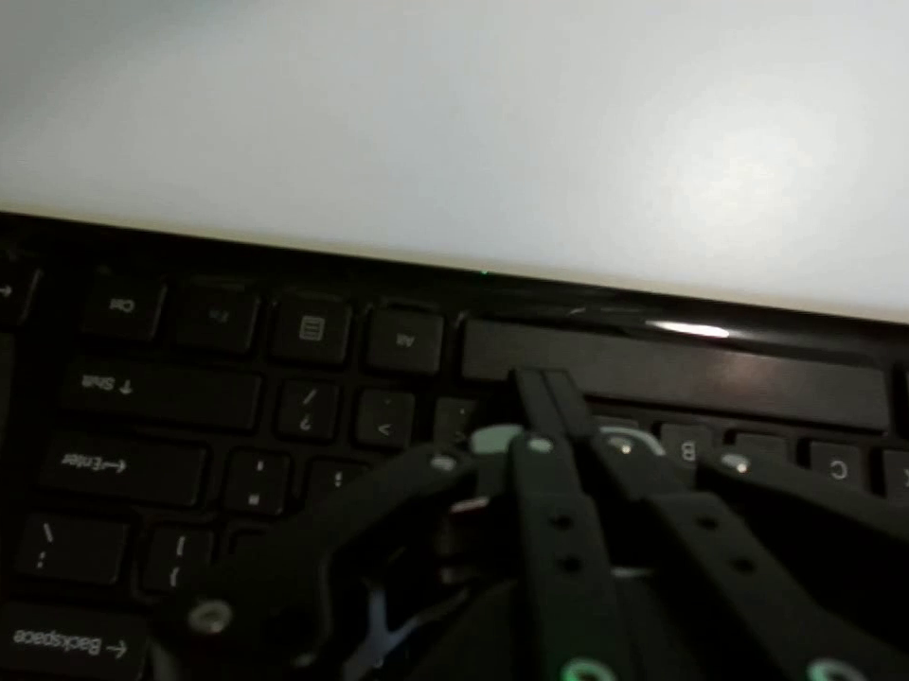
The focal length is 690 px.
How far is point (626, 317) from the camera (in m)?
0.185
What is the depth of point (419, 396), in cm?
17.4
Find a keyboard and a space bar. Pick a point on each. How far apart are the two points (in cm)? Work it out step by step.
Keyboard: pixel (94, 393), depth ≈ 16.8 cm
Space bar: pixel (695, 376), depth ≈ 17.9 cm
Gap in the image plane ≈ 15.0 cm
Depth gap = 17.9 − 16.8 = 1.1 cm
Distance = √(gap in the image plane² + depth gap²) = √(15.0² + 1.1²) = 15.0 cm
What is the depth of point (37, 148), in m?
0.203
